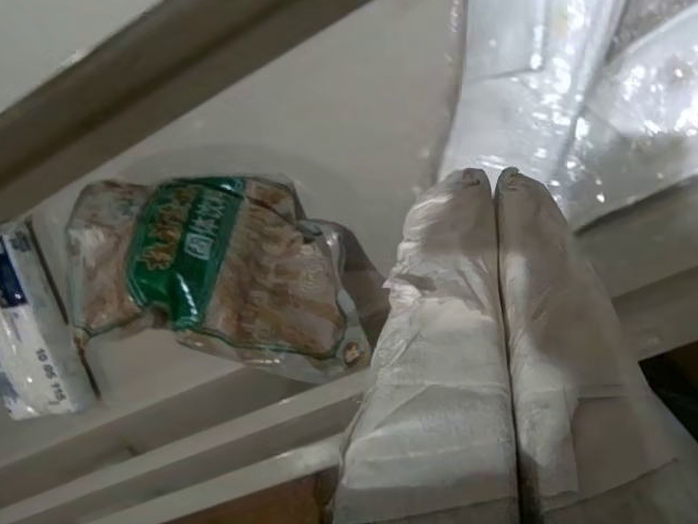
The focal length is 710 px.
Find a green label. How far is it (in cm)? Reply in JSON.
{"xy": [190, 210], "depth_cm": 56.1}
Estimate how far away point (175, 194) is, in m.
0.572
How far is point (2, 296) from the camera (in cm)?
69.6
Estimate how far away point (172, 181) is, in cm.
60.2
